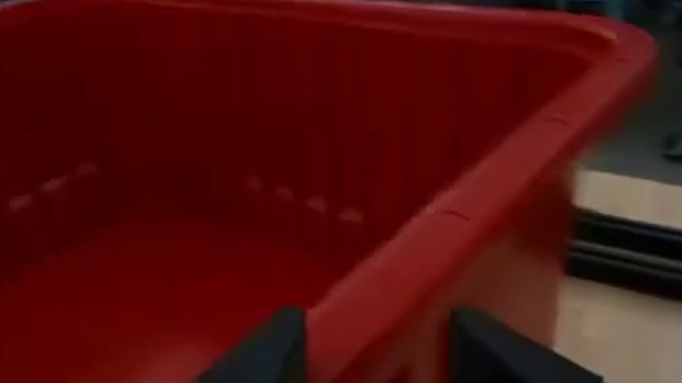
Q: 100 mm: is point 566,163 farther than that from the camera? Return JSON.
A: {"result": true}
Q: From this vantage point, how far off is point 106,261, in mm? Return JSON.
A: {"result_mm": 359}
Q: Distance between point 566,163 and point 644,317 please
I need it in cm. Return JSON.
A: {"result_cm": 33.8}
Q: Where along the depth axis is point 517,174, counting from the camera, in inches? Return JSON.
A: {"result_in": 5.9}
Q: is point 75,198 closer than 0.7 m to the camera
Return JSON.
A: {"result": true}
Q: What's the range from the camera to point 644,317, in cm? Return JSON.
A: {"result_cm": 43.7}
